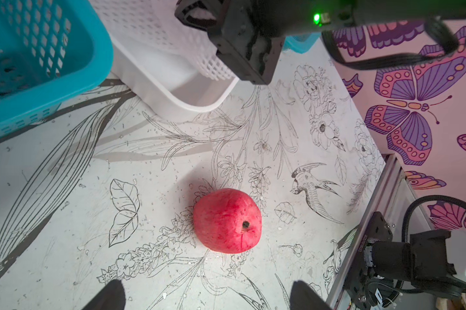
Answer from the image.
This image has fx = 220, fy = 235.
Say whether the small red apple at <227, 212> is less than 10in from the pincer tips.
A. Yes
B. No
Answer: A. Yes
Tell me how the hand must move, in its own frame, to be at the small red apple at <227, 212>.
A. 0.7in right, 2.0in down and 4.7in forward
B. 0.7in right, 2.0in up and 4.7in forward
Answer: A. 0.7in right, 2.0in down and 4.7in forward
